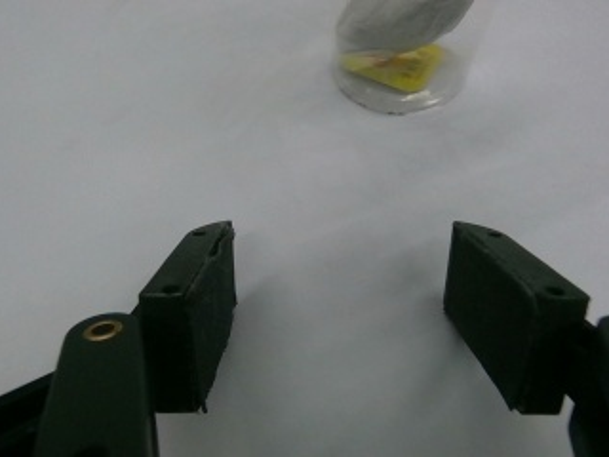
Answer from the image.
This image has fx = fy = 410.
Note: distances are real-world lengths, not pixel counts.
The Euclidean distance from point (383, 284) to point (98, 158) measures 0.107 metres.
The distance from the camera to point (383, 284) is 0.115 metres.
Point (379, 421) and point (495, 111) are 0.113 metres apart.
